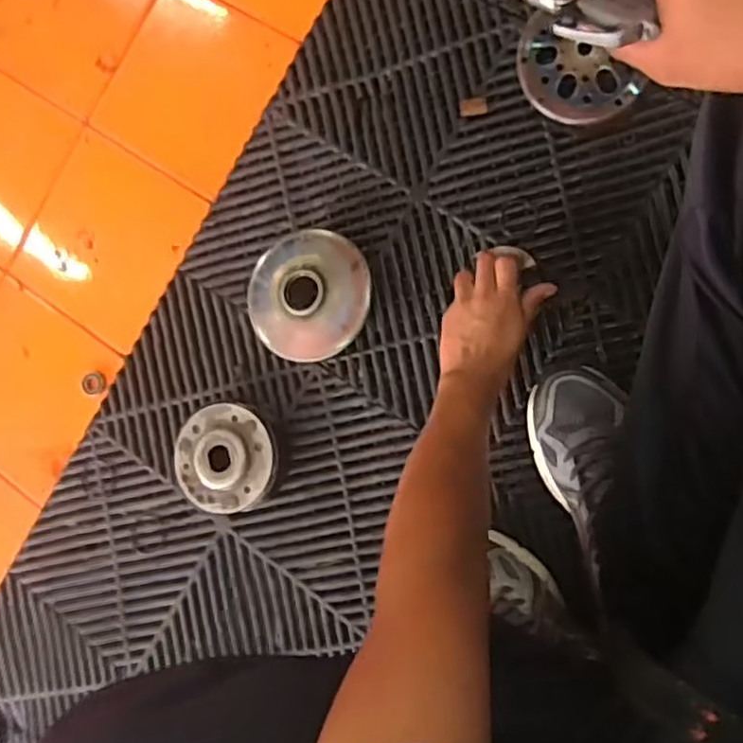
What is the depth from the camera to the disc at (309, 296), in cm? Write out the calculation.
Edge pixels: (309, 228), (309, 364)
Real span parallel to the image plane ≈ 14.2 cm
Apparent span = 364 - 228 = 136 px
Focal length ≈ 700 px
Distance = focal length * real span / apparent span = 700 * 14.2 / 136 = 73.1 cm
